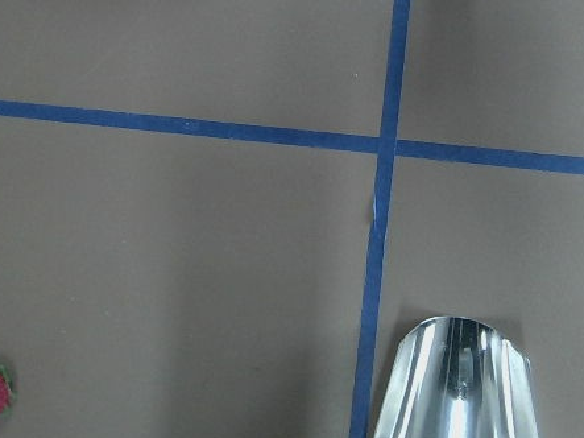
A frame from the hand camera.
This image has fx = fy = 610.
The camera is 14.4 in above the table.
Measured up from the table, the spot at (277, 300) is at 0.0 in.
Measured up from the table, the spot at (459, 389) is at 0.6 in.
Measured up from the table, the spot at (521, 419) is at 0.7 in.
